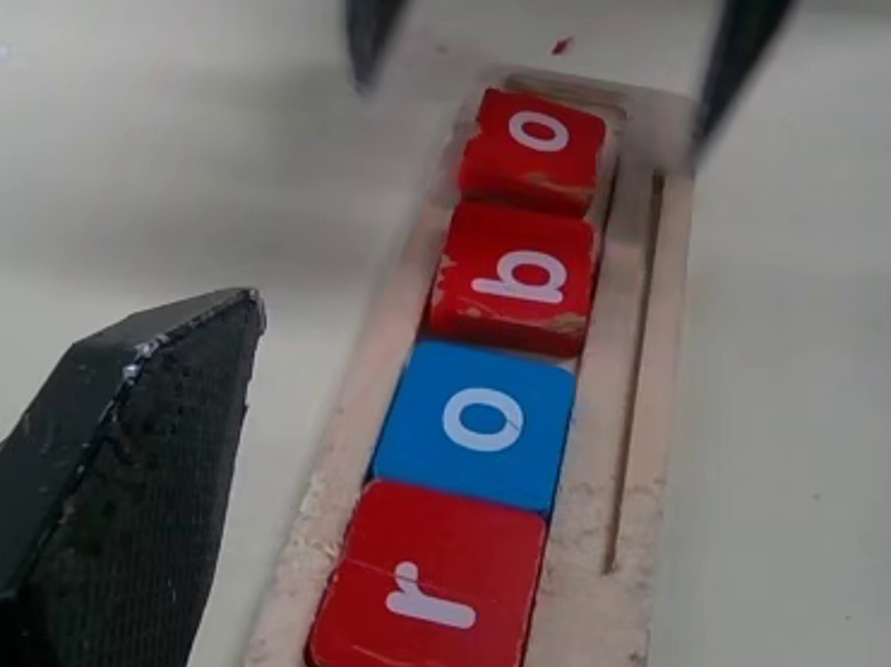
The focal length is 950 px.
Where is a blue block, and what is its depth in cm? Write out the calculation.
Location: (476, 425)
Edge pixels: (393, 404), (566, 443)
Size in pixels = √((566 − 393)² + (443 − 404)²) = 177 px
Physical size ≈ 2.9 cm
Depth = focal length × physical size / size in pixels = 950 × 2.9 / 177 = 15.6 cm
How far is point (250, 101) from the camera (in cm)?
22.4
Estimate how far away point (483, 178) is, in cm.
19.8
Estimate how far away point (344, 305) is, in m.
0.18
